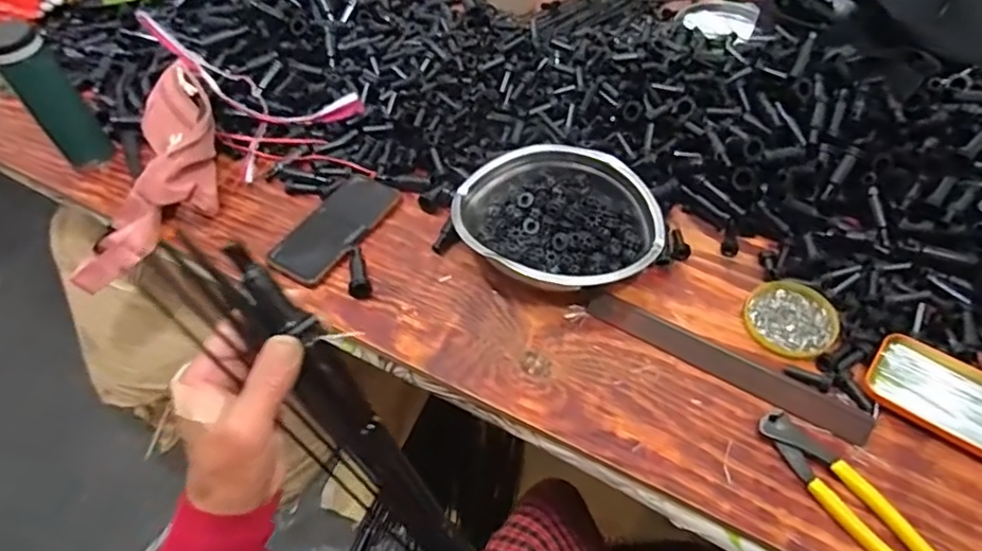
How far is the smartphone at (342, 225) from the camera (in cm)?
71.1
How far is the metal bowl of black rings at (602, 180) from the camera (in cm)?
65.9
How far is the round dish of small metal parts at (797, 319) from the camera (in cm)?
59.8
